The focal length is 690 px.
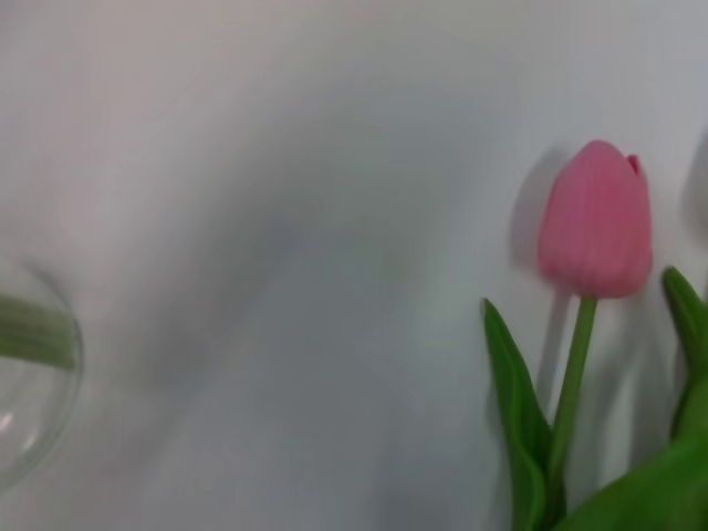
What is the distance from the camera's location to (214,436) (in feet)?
0.690

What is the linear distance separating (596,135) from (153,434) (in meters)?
0.176

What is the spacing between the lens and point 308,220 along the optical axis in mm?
226

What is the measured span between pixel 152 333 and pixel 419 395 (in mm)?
86

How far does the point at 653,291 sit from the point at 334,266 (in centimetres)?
10.6

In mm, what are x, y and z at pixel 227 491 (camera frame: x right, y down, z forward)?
(-33, 70, 207)

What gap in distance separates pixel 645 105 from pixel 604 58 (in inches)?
0.86

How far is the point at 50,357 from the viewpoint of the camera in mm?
206

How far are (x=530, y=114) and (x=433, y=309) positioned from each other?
0.076m

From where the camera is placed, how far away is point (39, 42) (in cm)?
23.2

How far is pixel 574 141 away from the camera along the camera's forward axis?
236mm

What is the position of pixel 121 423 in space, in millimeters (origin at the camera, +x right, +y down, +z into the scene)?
(-65, 50, 209)

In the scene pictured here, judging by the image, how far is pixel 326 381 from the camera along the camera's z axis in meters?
0.216

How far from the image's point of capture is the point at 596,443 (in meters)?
0.218

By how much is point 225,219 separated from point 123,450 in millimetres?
78

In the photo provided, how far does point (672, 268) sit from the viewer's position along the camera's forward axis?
0.226 m

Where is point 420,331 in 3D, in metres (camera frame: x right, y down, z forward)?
(0.027, 0.023, 0.221)

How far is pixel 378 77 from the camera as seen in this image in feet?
0.778
